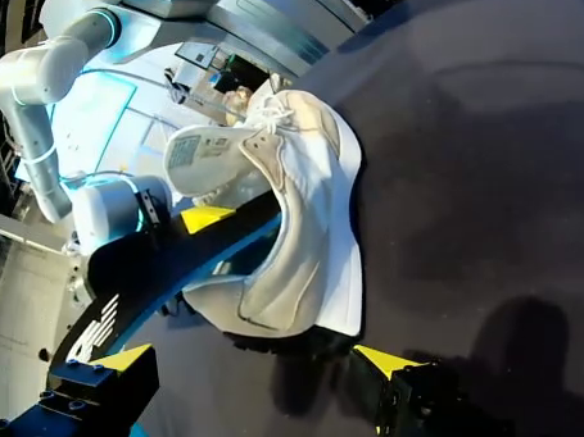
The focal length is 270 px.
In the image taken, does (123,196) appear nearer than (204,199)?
No

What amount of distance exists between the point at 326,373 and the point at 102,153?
83.06 inches

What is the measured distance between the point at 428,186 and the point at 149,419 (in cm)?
62.7

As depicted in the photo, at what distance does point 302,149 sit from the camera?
213 millimetres

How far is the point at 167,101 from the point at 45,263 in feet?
16.122

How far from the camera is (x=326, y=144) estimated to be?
22.2 centimetres

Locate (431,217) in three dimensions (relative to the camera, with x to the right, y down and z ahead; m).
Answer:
(0.099, -0.003, 0.175)

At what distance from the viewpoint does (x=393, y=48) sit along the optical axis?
0.877 feet

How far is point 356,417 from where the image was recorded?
5.86 inches

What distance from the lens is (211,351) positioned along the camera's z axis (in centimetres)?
31.7

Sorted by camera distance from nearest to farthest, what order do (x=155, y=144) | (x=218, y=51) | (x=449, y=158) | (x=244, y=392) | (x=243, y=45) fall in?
1. (x=449, y=158)
2. (x=244, y=392)
3. (x=243, y=45)
4. (x=218, y=51)
5. (x=155, y=144)

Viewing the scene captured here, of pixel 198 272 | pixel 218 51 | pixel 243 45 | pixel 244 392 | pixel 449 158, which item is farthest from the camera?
pixel 218 51

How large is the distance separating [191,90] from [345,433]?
3242 mm

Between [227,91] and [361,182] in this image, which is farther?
[227,91]

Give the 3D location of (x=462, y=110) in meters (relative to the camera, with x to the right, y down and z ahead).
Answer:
(0.141, -0.091, 0.177)

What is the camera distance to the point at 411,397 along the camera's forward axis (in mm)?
62

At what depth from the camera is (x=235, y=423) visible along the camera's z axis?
22.7 cm

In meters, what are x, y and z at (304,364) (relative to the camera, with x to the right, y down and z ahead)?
(0.014, 0.121, 0.204)

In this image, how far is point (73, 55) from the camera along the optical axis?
310 millimetres

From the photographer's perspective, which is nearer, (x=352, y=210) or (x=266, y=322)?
(x=266, y=322)

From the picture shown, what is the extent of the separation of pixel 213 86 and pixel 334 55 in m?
2.371

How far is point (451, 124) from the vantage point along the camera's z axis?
0.184 meters

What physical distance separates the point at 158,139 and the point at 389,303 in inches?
138.58
